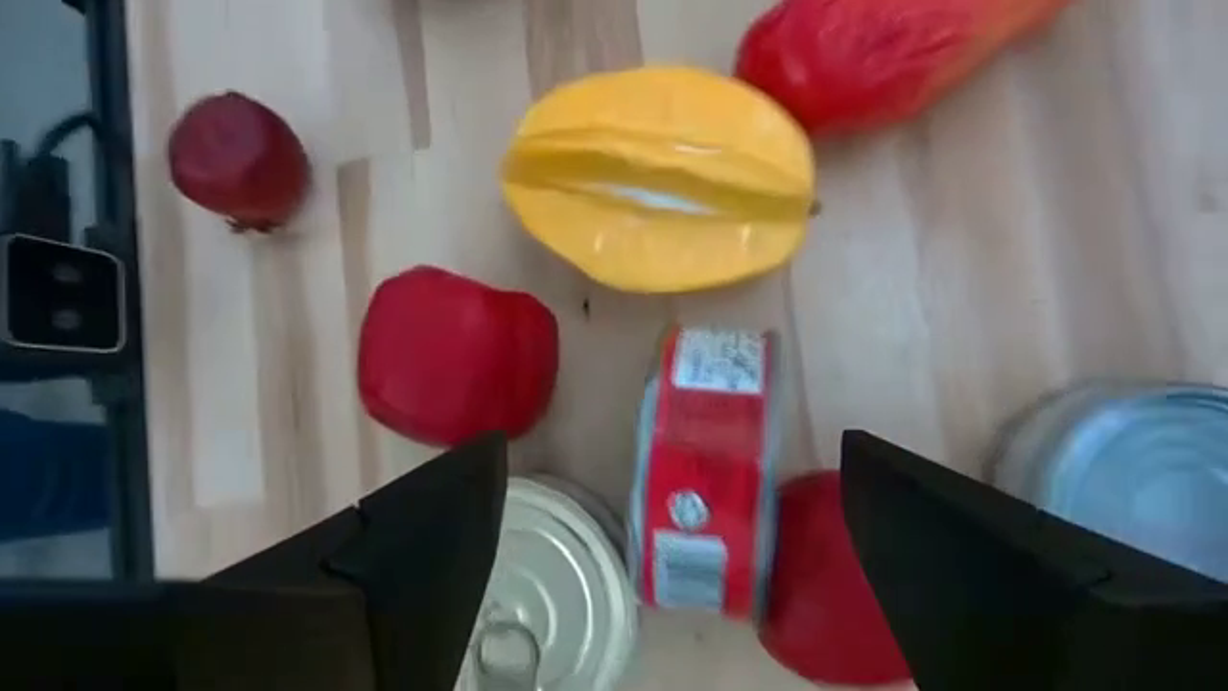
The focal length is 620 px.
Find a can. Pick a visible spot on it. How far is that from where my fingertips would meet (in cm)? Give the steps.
Where the fingertips would meet: at (674, 452), depth ~ 10.9 cm
Can: at (701, 517), depth ~ 14.6 cm
Ahead = object depth - fingertip depth = 14.6 - 10.9 = 3.7 cm
Right of the fingertips ~ 1.0 cm
Down from the fingertips ~ 2.2 cm
Straight-line distance = sqrt(ahead**2 + right**2 + down**2) = sqrt(3.7**2 + 1.0**2 + 2.2**2) = 4.4 cm
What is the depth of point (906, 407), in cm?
21.9
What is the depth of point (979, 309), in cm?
21.7
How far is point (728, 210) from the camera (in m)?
0.187
